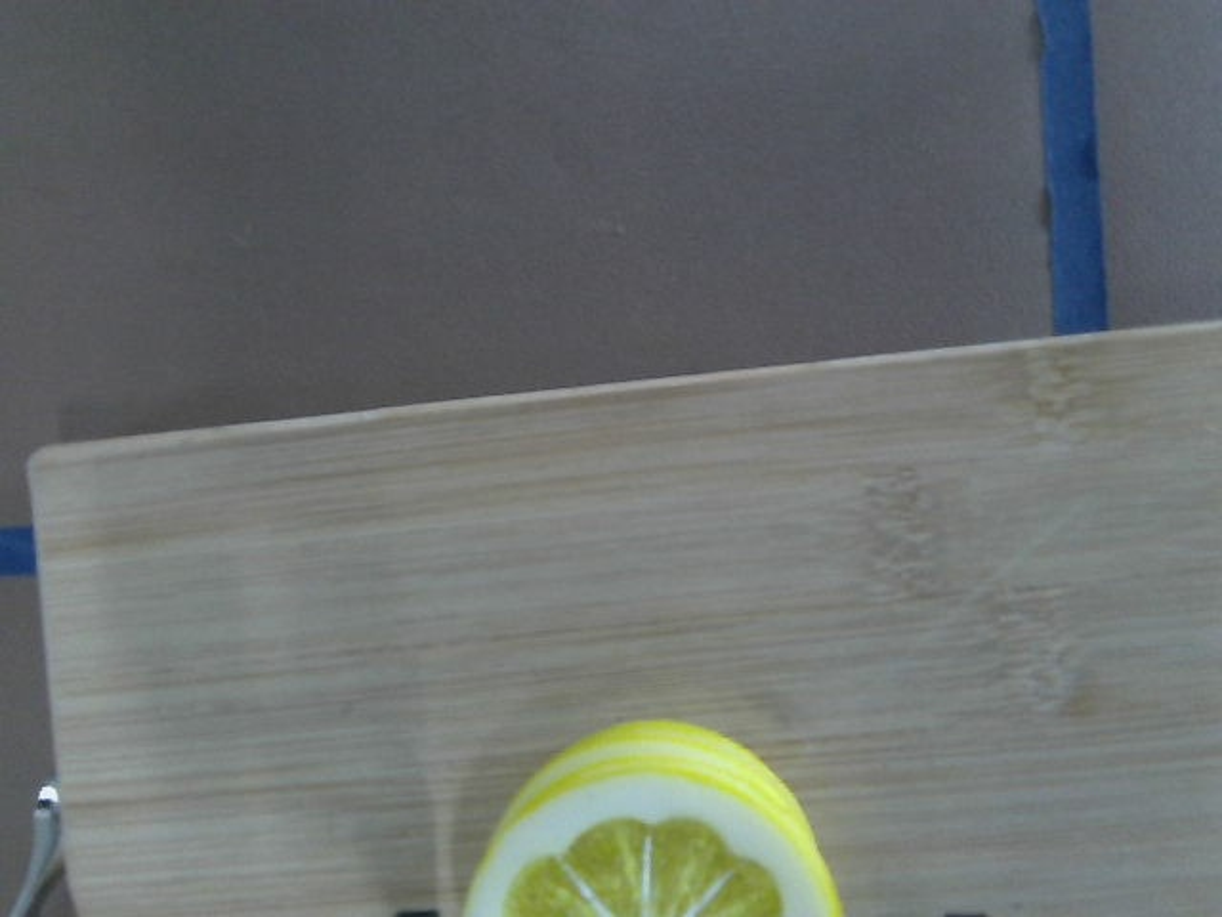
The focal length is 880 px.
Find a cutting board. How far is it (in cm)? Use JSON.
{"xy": [927, 574], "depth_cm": 15.4}
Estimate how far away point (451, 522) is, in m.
0.16
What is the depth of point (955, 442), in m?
0.15
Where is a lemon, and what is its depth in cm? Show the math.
Pixel: (655, 820)
Opposite edges: (503, 818), (804, 818)
Apparent span = 804 - 503 = 301 px
Real span ≈ 4.9 cm
Distance from the camera = focal length × real span / apparent span = 880 × 4.9 / 301 = 14.3 cm
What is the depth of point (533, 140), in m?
0.18
